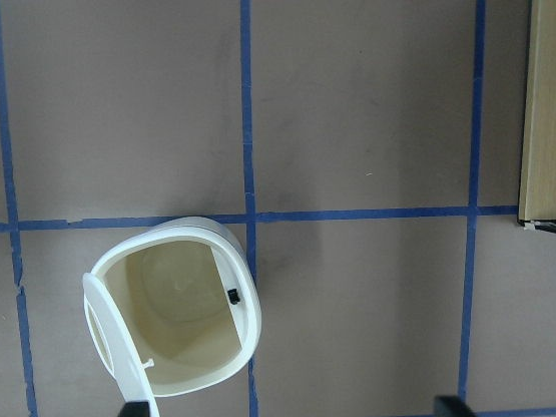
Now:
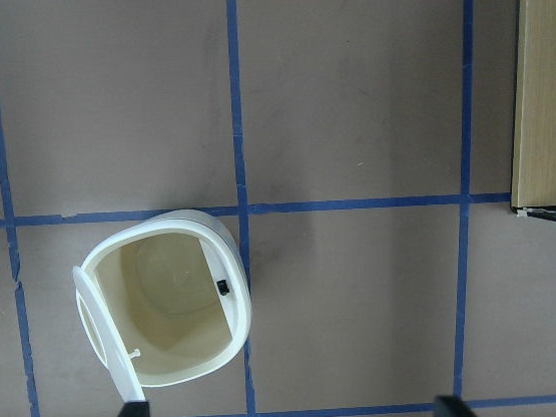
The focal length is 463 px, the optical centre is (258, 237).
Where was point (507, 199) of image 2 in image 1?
[514, 212]
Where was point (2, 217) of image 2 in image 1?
[6, 221]
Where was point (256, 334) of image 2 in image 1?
[262, 343]
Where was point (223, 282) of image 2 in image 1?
[234, 291]
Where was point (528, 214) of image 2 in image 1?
[535, 227]
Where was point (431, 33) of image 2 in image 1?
[442, 46]
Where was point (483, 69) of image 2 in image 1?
[493, 83]
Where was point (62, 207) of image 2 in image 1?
[68, 212]
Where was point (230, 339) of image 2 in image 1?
[240, 348]
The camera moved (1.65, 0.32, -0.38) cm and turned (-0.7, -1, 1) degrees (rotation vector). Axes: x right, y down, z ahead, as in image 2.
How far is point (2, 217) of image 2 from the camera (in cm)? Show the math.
Match in image 1: (6, 221)
Lens distortion: small
Without the rotation = (6, 221) rotated by (0.7, 1, -1) degrees = (16, 220)
Disparity in x = 16 - 2 = 14 px
Pixels from centre = 16 - 258 = -242 px
Depth = (focal length × move right - pixels from centre × move ahead) / disparity = (463 × 1.65 - (-242) × (-0.38)) / 14 = (763.95 - 91.96) / 14 = 671.99 / 14 = 48.0 cm
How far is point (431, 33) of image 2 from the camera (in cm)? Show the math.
Match in image 1: (442, 46)
Lens distortion: small
Without the rotation = (442, 46) rotated by (0.7, 1, -1) degrees = (449, 35)
Disparity in x = 449 - 431 = 18 px
Pixels from centre = 449 - 258 = 191 px
Depth = (focal length × move right - pixels from centre × move ahead) / disparity = (463 × 1.65 - 191 × (-0.38)) / 18 = (763.95 - (-72.58)) / 18 = 836.53 / 18 = 46.5 cm
